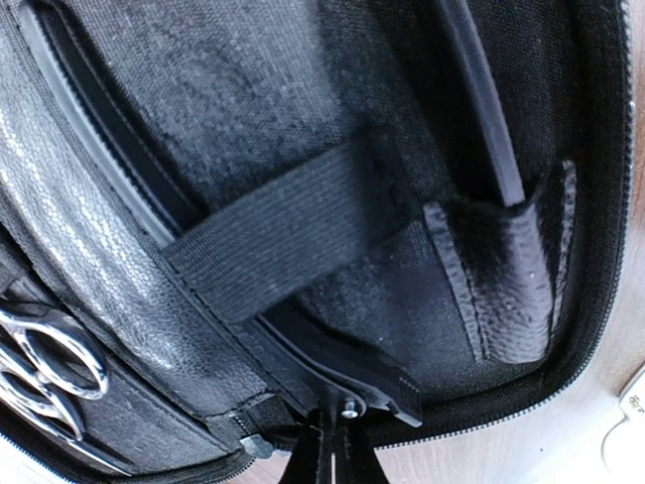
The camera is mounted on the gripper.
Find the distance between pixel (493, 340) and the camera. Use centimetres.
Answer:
8.8 cm
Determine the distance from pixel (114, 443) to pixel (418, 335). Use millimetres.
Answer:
114 mm
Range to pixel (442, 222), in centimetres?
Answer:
7.0 cm
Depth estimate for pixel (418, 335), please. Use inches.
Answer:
3.5 in
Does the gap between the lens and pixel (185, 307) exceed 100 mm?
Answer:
nope
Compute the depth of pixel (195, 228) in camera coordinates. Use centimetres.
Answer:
5.4 cm
